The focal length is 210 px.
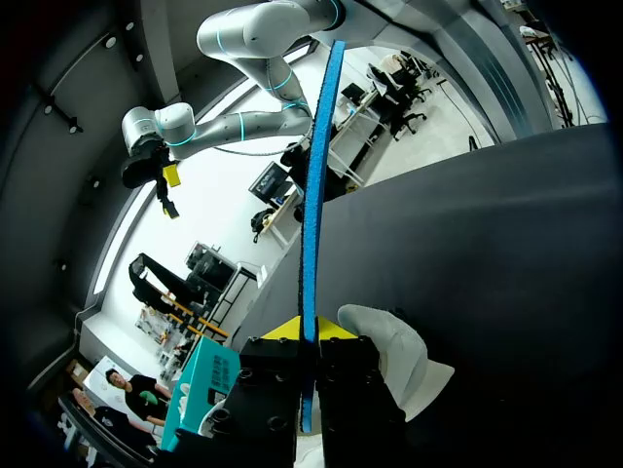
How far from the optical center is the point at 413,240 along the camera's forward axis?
0.290m

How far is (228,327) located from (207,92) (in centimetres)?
374.5

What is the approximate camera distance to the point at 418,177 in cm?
37.5

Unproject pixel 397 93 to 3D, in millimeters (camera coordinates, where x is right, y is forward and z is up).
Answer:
(1376, 2420, 2290)

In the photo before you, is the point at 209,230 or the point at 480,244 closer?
the point at 480,244

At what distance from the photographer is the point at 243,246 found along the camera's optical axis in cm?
294.3

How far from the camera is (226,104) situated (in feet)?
8.379

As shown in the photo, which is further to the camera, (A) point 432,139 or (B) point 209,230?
(B) point 209,230

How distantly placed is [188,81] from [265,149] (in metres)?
1.861

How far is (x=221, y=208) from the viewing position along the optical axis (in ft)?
9.257

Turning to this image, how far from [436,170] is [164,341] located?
3.831 m

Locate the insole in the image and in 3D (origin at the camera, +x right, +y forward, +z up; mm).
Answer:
(311,195), at (1, 79, 17)

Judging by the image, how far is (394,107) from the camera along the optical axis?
258.1cm

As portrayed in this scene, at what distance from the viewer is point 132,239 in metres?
2.332

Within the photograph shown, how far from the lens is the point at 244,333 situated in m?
0.662

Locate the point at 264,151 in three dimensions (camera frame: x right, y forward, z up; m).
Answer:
(-0.741, 3.063, 1.411)

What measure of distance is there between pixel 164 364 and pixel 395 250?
3843 millimetres

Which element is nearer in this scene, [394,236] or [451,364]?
[451,364]
